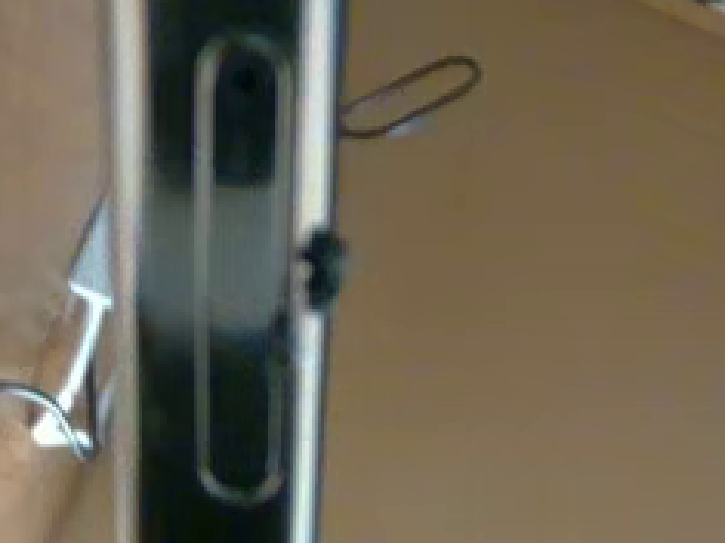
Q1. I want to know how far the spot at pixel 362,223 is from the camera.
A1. The distance between the lens and the spot at pixel 362,223 is 915 millimeters.

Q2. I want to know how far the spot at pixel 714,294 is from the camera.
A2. The distance between the lens and the spot at pixel 714,294 is 919 millimeters.

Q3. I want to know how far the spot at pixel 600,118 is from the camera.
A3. The distance between the lens and the spot at pixel 600,118 is 917 millimeters.

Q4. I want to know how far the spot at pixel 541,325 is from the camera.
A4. The distance between the lens and the spot at pixel 541,325 is 917 millimeters.

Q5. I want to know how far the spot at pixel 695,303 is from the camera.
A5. The distance between the lens and the spot at pixel 695,303 is 919 millimeters.

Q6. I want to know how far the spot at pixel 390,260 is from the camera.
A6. The distance between the lens and the spot at pixel 390,260 is 915 millimeters.

